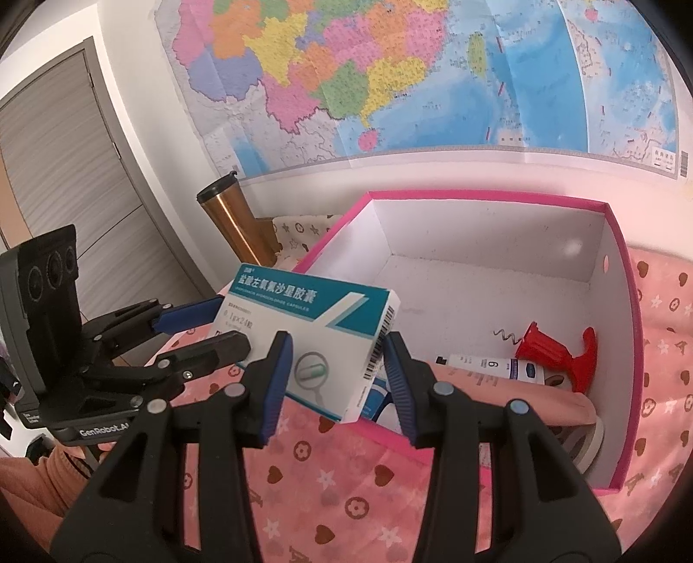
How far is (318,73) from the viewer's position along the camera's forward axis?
0.288 meters

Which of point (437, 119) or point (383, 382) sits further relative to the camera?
point (437, 119)

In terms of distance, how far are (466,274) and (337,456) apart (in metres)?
0.250

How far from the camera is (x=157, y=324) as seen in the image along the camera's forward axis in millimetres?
154

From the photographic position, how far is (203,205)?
416mm

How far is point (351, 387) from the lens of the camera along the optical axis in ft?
0.353

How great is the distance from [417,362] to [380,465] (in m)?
0.157

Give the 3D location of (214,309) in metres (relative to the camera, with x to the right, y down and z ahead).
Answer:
(-0.087, 0.027, 0.176)

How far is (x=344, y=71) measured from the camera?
0.266 metres

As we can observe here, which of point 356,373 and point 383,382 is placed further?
point 383,382

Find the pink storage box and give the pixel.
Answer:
(614, 277)

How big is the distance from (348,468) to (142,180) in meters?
1.446

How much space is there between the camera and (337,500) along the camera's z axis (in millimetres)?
162

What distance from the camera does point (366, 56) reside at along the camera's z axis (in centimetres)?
23.5

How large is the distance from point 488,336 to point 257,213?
58.1cm

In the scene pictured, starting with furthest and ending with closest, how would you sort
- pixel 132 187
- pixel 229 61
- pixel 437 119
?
pixel 132 187 → pixel 229 61 → pixel 437 119

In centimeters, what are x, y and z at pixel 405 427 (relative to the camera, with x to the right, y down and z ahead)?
(2.2, 5.0, 7.3)

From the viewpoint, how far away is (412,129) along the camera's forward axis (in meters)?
0.275
